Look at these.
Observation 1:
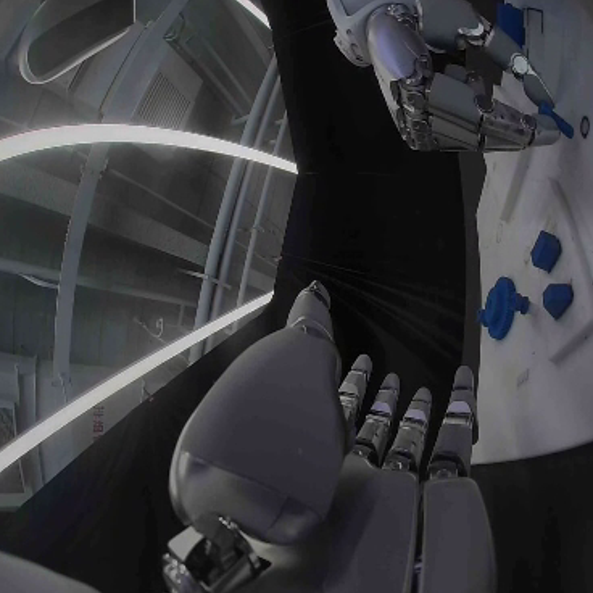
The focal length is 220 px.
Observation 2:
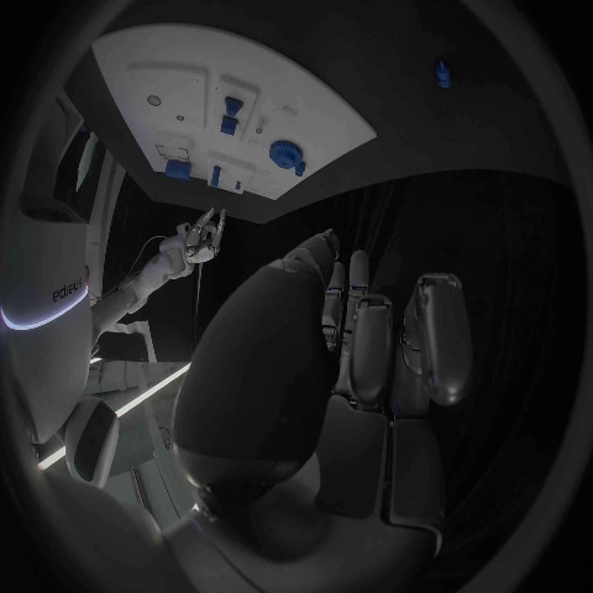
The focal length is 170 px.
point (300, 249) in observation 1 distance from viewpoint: 1.6 m.
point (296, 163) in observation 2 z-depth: 0.3 m.
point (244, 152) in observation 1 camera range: 1.9 m.
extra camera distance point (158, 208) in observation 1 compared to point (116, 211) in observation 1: 0.5 m.
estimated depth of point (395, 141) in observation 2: 0.2 m.
